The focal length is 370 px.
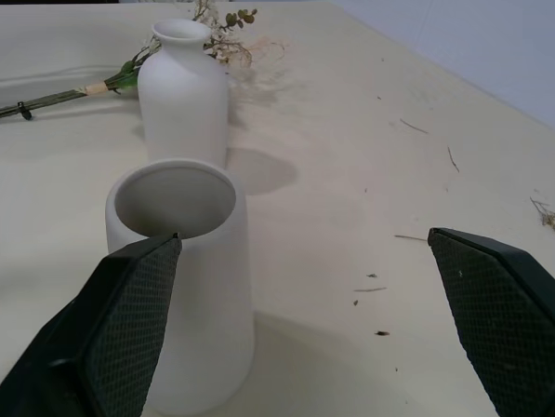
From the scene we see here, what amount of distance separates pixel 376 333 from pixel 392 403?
4.5cm

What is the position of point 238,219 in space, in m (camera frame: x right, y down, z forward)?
(-0.016, 0.004, 0.147)

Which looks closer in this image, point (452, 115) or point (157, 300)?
point (157, 300)

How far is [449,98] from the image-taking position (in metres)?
0.59

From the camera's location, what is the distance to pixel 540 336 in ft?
0.20

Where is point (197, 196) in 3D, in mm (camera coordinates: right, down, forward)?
(-39, -6, 181)

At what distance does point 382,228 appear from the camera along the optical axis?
0.33 m

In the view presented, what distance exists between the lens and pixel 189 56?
11.07 inches

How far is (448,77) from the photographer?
0.66 meters

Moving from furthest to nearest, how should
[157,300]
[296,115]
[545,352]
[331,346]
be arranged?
[296,115] → [331,346] → [157,300] → [545,352]

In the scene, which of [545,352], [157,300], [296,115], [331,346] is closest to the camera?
[545,352]

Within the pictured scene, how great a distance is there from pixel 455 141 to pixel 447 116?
73 mm

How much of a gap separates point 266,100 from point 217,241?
384mm

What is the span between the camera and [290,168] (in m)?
0.38

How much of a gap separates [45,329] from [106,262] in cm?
1.8

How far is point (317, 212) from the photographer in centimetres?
33.5

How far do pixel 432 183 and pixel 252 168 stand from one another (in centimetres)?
19.6

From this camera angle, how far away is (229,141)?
404 mm

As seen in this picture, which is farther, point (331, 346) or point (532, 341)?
point (331, 346)

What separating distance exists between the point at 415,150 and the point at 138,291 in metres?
0.43

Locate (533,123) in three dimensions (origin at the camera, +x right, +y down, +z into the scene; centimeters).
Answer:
(40.0, -13.3, 56.6)

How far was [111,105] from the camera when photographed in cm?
43.3
